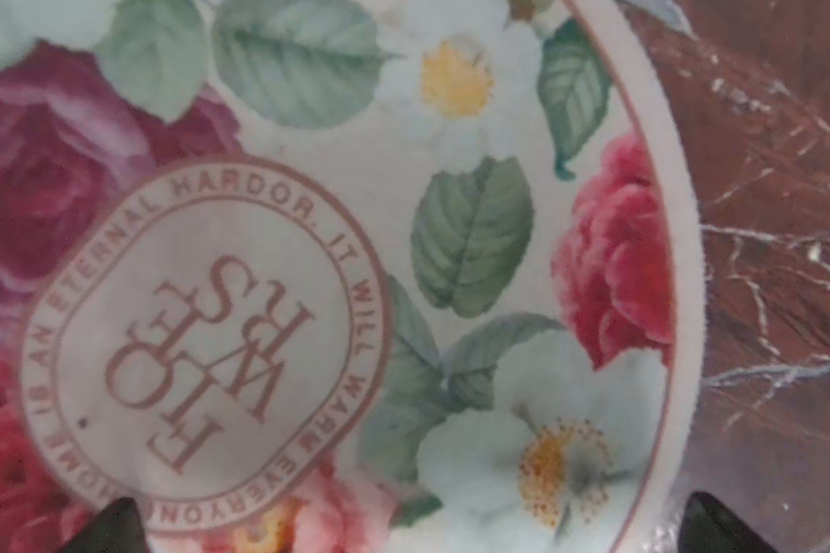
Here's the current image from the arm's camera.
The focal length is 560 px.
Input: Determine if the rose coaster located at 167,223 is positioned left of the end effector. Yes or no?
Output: Yes
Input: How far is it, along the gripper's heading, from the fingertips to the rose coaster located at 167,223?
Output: 2.2cm
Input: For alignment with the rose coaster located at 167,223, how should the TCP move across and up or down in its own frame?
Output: 4.2cm left; 4.1cm up
